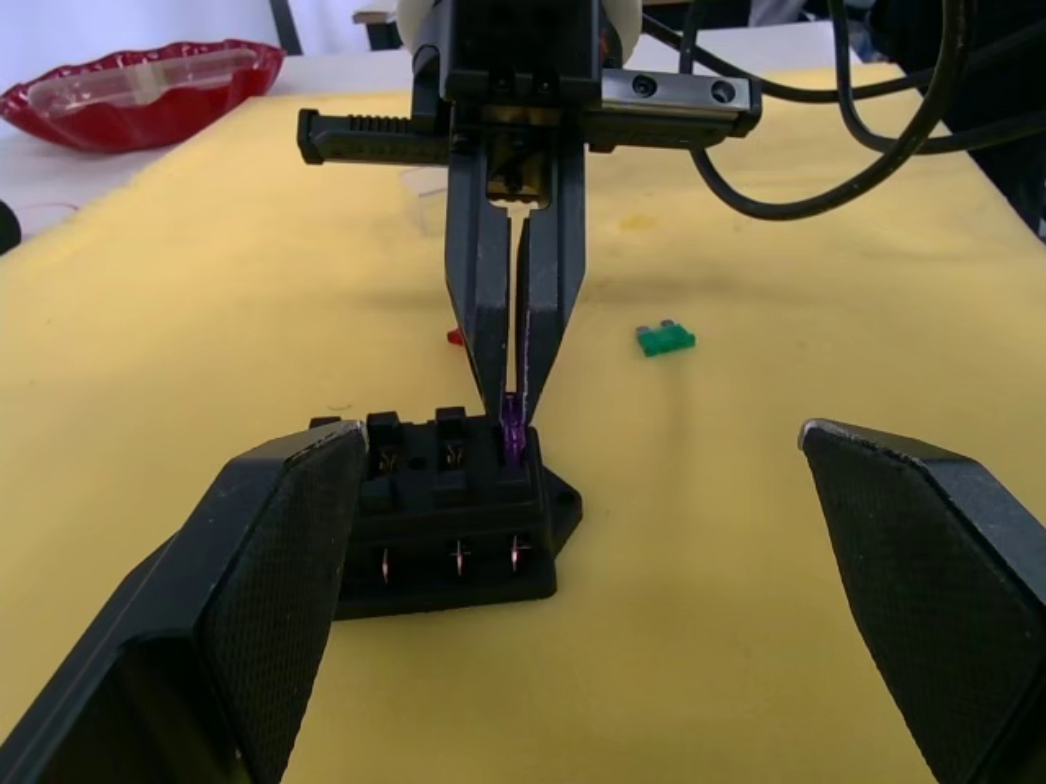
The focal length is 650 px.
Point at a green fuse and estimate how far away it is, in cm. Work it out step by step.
Position in the image: (670, 338)
Endpoints: (639, 343), (688, 331)
Size in the image = sqrt((688 - 639)^2 + (343 - 331)^2) = 50 px
Physical size ≈ 1.9 cm
Distance = focal length * physical size / size in the image = 650 * 1.9 / 50 = 24.7 cm
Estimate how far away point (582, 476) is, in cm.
18.5
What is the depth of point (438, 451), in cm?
16.4
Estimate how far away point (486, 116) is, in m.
0.158
